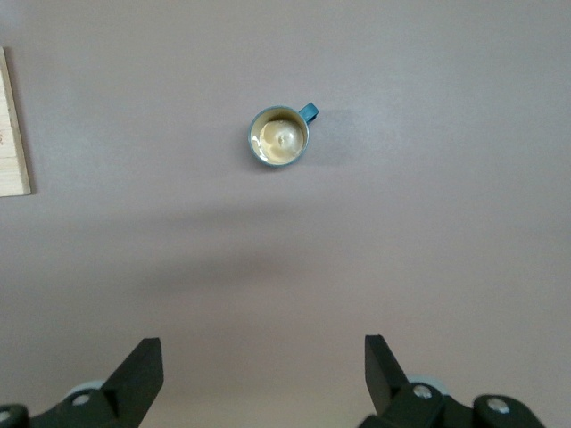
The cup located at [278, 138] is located 0.442 metres from the end effector's fingertips.
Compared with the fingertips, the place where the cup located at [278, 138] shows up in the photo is higher.
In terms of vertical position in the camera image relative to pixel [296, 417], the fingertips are further up.
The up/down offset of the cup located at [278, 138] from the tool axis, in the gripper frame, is 0.138 metres up.
